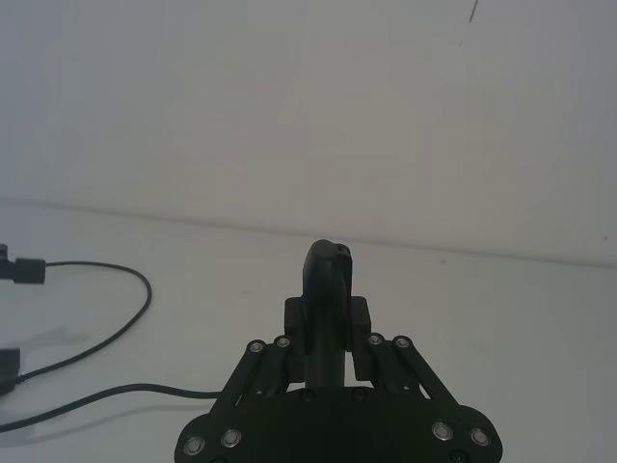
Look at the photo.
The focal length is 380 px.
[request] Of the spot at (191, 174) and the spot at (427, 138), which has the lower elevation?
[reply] The spot at (191, 174)
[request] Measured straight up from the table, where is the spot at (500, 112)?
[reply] 19.5 centimeters
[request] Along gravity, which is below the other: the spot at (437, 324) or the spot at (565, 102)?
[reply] The spot at (437, 324)
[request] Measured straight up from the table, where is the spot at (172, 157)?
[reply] 10.3 centimeters
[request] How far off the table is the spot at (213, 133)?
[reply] 14.5 centimeters
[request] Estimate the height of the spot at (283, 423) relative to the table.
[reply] 18.1 centimeters
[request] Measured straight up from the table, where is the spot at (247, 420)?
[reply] 18.1 centimeters
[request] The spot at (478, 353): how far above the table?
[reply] 0.0 centimeters
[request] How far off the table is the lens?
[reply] 25.9 centimeters
